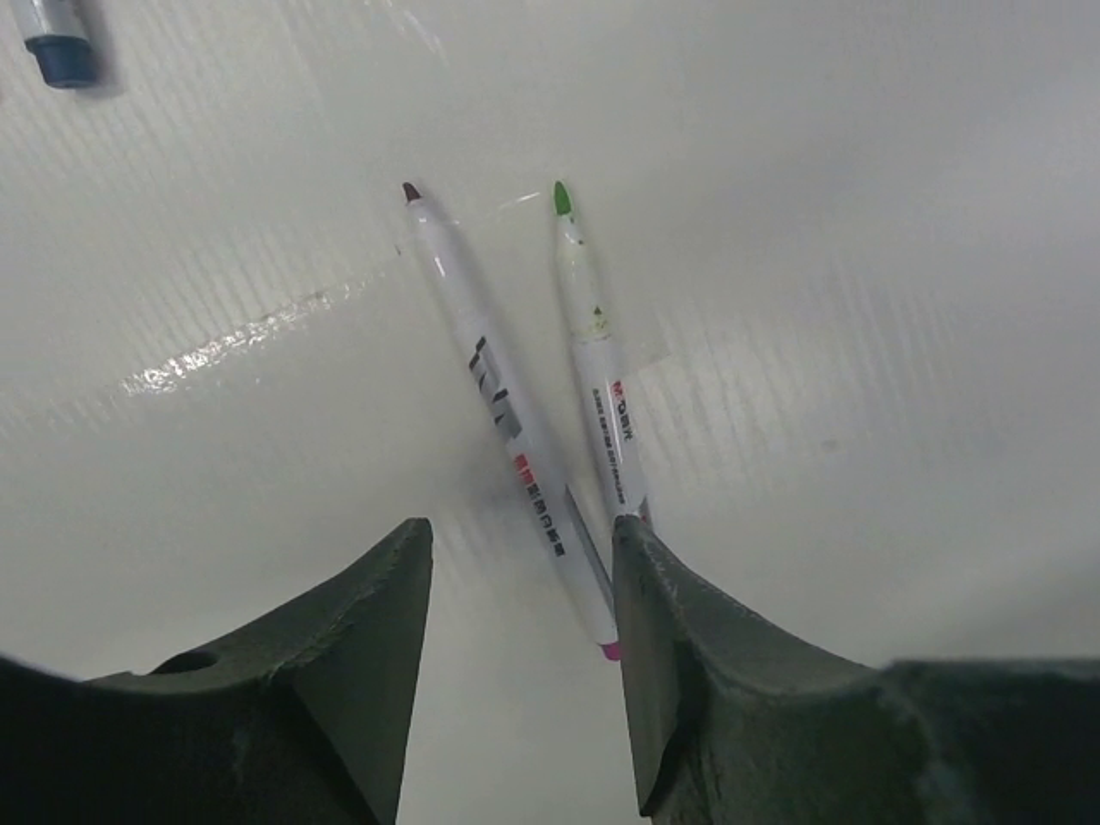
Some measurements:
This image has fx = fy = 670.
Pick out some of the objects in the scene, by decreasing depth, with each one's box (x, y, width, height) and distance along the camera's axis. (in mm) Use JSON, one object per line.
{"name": "white marker pen", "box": [404, 184, 215, 476], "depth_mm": 166}
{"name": "white marker pen", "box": [555, 182, 95, 340], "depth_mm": 157}
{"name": "green tip marker", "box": [553, 180, 19, 37], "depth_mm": 150}

